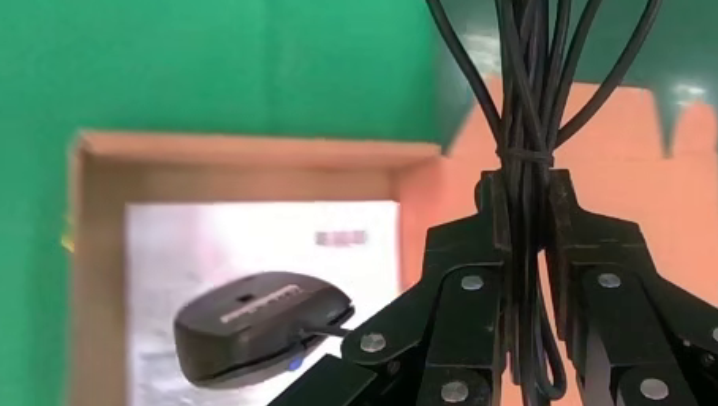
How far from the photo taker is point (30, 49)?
0.354 meters

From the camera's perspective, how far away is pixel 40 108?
35.5 cm

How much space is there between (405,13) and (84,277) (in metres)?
0.245

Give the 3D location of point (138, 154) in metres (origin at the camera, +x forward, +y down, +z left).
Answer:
(0.354, -0.024, 0.103)

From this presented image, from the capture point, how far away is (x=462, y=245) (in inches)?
5.03

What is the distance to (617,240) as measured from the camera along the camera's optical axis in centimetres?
12.3

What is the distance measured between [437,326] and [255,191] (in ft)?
0.969

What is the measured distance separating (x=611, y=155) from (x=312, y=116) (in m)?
0.213

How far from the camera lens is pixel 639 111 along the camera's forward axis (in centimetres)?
49.1

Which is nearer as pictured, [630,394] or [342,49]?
[630,394]

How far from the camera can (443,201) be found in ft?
1.341

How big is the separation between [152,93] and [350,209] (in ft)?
0.402

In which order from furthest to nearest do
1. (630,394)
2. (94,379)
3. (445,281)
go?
(94,379) → (445,281) → (630,394)

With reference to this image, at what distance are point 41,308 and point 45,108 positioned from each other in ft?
0.309

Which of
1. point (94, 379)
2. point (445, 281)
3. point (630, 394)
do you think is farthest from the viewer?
point (94, 379)

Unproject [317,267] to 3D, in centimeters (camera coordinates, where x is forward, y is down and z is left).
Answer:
(40.1, 3.6, 2.2)

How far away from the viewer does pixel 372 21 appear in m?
0.441

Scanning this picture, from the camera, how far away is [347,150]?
38.3 cm

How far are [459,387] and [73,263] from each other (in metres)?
0.301

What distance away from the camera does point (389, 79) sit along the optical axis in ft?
1.452

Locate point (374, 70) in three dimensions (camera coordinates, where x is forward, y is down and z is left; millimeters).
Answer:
(438, -84, -11)

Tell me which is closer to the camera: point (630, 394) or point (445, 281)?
point (630, 394)
